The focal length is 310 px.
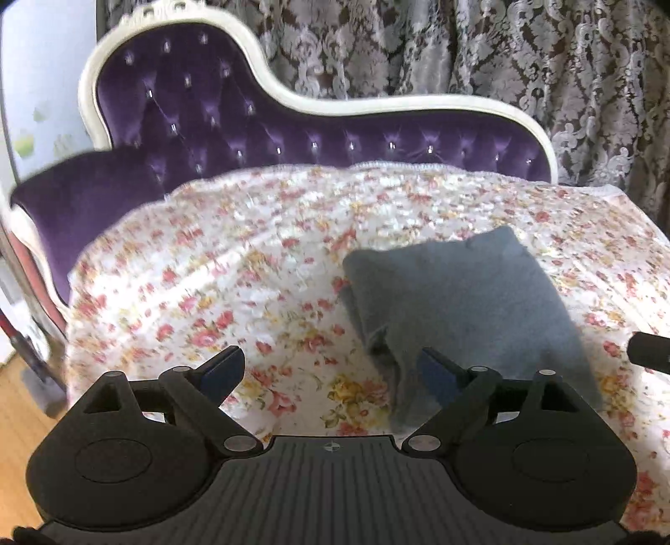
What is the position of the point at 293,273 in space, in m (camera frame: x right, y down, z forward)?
(-0.043, -0.006, 0.358)

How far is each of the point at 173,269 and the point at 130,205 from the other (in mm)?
302

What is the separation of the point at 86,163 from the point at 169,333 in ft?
1.50

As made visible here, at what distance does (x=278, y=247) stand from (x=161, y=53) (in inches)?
23.62

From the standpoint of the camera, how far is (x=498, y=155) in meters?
0.64

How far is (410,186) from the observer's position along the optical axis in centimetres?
56.4

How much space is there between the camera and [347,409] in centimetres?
21.5

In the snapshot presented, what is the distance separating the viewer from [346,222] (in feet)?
1.47

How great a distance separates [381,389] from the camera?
0.755ft

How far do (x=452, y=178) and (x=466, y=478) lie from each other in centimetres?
64.2

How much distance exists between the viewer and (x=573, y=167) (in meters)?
0.65

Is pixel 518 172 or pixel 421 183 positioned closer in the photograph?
pixel 421 183

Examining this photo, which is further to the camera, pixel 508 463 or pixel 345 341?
pixel 345 341

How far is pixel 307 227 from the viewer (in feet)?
1.44

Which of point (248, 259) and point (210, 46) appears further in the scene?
point (210, 46)

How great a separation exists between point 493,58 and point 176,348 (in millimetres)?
875

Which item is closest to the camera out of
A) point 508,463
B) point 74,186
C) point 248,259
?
point 508,463

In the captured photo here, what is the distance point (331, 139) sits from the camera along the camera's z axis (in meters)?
0.69

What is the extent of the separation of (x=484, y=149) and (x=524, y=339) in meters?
0.61

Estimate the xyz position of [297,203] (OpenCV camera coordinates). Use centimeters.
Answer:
(-5.5, -12.7, 50.8)

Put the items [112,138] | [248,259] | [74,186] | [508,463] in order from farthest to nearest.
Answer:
[112,138] → [74,186] → [248,259] → [508,463]

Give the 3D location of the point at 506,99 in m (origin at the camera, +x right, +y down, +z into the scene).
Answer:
(0.448, -0.459, 0.604)

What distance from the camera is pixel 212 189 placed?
62.1 centimetres
